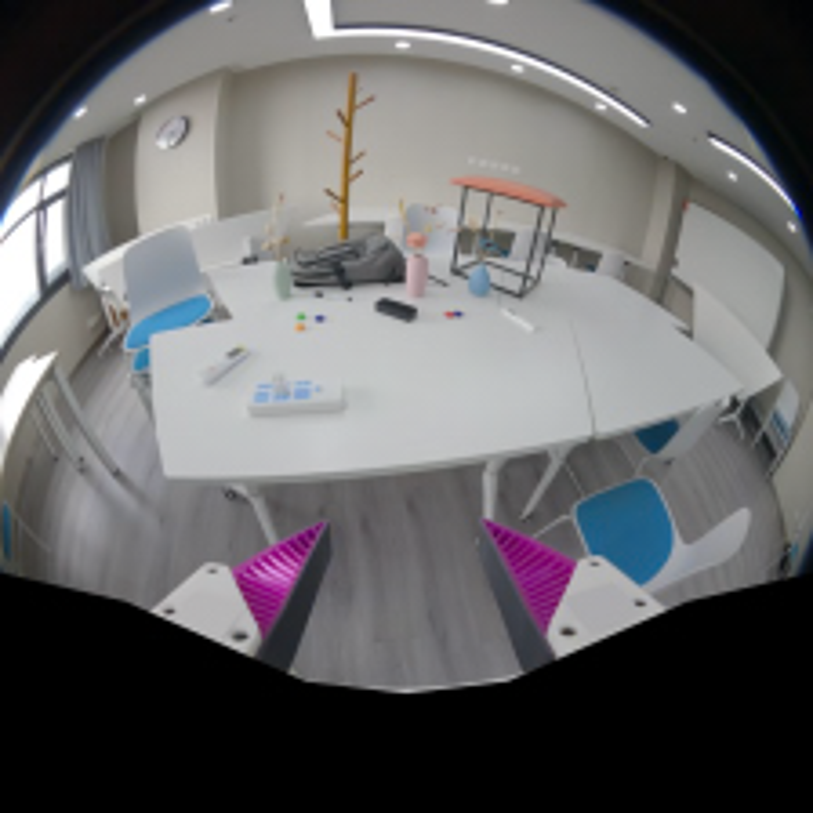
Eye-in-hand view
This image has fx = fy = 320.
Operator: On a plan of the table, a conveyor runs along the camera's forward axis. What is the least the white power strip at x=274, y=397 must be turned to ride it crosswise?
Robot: Approximately 7°.
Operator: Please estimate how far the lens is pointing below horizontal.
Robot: Approximately 44°.
